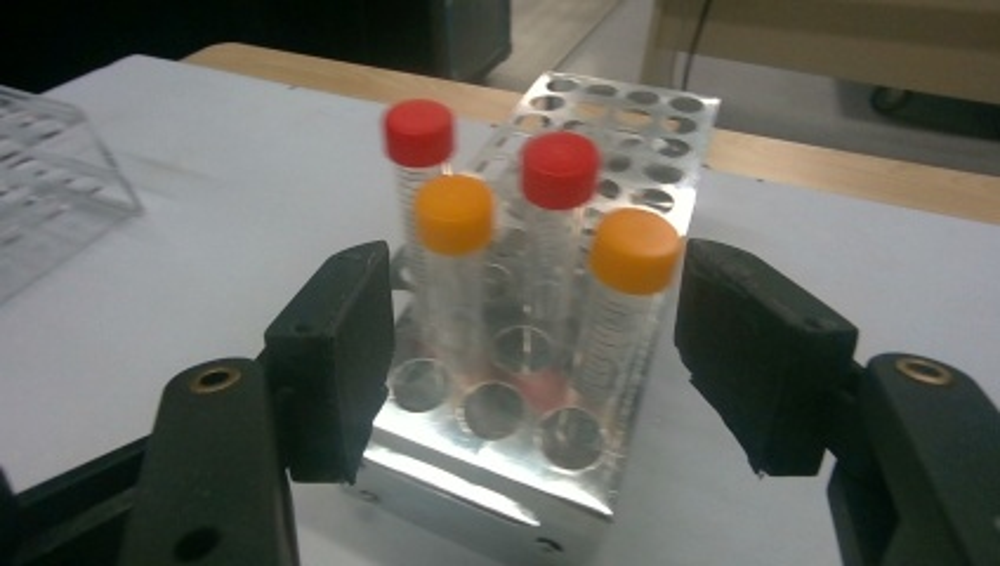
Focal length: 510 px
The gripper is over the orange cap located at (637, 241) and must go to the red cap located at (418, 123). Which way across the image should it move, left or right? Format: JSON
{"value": "left"}

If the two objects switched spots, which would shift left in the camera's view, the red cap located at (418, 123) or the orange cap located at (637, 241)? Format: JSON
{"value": "the orange cap"}

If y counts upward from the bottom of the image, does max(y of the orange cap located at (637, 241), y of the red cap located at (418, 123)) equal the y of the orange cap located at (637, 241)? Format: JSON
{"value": "no"}

